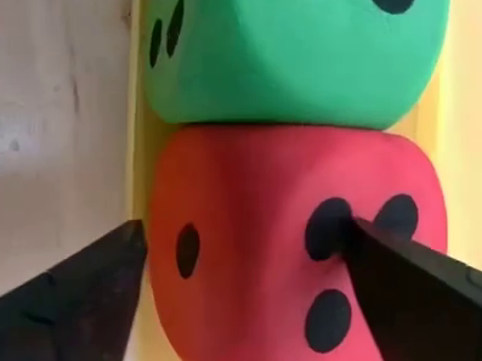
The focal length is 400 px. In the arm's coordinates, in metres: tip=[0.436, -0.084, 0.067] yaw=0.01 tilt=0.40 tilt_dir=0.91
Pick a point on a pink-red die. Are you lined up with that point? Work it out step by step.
Pink-red die: pixel (296, 260)
Where the gripper would land: (252, 242)
Offset right in the picture ≈ 0.005 m
Offset up in the picture ≈ -0.001 m
Picture right, in the arm's axes = (cos(yaw), sin(yaw)) = (cos(0.01), sin(0.01)) = (1.000, 0.010)
Picture up, in the arm's axes = (-sin(yaw), cos(yaw)) = (-0.010, 1.000)
Move = offset right × picture right + offset up × picture up = 0.005 × (1.000, 0.010) + (-0.001) × (-0.010, 1.000) = (0.005, -0.001) m
Goal = tip + move = (0.436, -0.084) + (0.005, -0.001) = (0.441, -0.085) m
Length of the move = √(0.005² + (-0.001)²) = 0.005 m
Lined up (within 0.02 m)? 0.005 < 0.02, so yes
